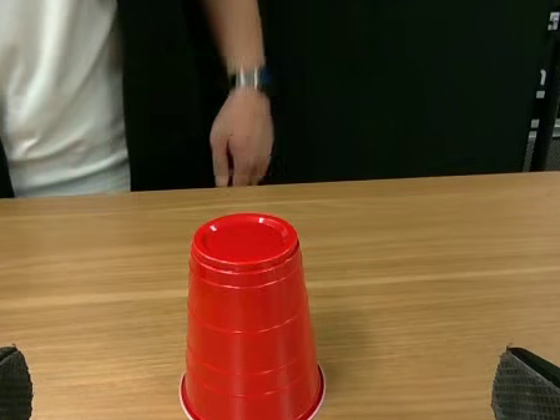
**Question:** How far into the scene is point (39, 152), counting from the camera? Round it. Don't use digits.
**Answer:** sixty-three centimetres

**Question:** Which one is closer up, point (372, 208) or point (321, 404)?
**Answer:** point (321, 404)

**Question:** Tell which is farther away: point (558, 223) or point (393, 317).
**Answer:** point (558, 223)

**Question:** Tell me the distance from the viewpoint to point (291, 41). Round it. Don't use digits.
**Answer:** seventy-four centimetres

